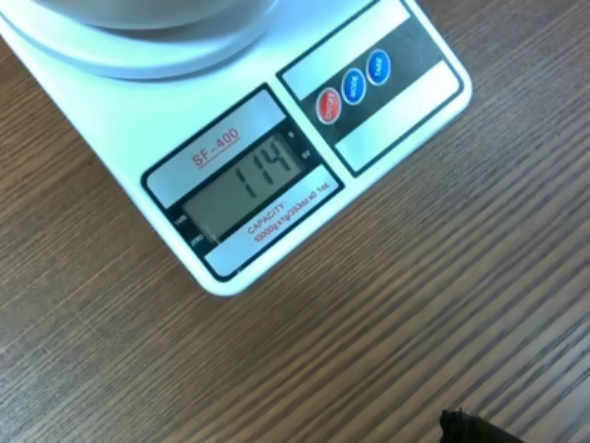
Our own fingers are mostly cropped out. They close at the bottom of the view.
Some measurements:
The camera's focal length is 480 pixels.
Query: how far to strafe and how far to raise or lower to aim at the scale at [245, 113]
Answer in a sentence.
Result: The end effector points straight at the scale at [245, 113] after shifting 0.7 cm to the right and 4.1 cm up.
